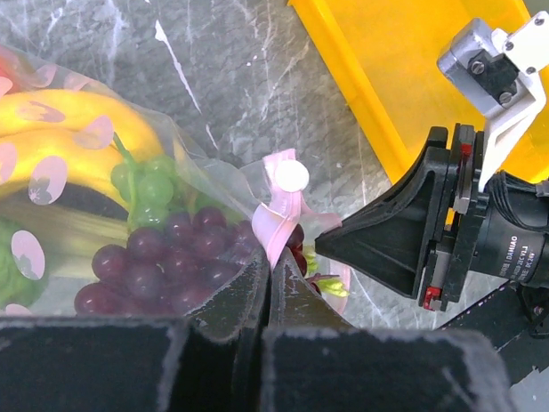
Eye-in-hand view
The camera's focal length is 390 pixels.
Figure out whether point (262, 138) or point (262, 311) is nearer the camera.
Point (262, 311)
From this vantage point, how far off is point (221, 330), in cm?
7.2 cm
Using depth, how far is point (221, 330) from point (262, 138), in cm?
34.7 cm
Please determine whether point (362, 238) is closer to the camera than point (301, 87).
Yep
Verify: point (536, 367) has smaller depth from the camera than point (91, 62).
Nope
In the actual world, point (301, 87) is how far from point (362, 238), in cm?
22.3 cm
